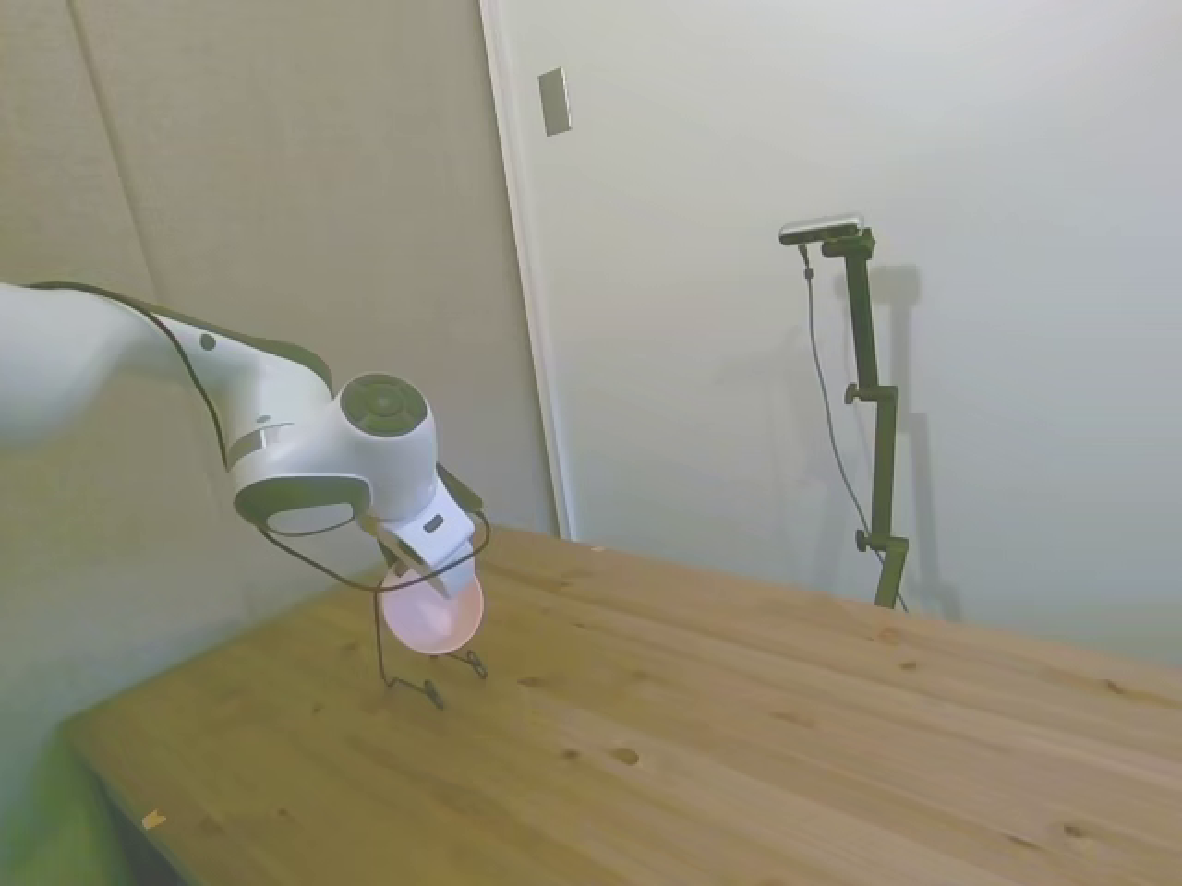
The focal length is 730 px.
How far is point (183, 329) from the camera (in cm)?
58.2
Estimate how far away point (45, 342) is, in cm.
44.2
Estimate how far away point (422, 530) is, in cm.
71.0
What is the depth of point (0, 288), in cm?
43.6
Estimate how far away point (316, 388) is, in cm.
66.3
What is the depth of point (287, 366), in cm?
65.4
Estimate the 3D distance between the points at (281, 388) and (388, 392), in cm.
10.2
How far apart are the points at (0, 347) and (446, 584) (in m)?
0.419
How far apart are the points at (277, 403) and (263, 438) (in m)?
0.037
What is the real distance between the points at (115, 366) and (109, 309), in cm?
4.5
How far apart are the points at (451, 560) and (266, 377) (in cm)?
24.6
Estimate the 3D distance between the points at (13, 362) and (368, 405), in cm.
23.6
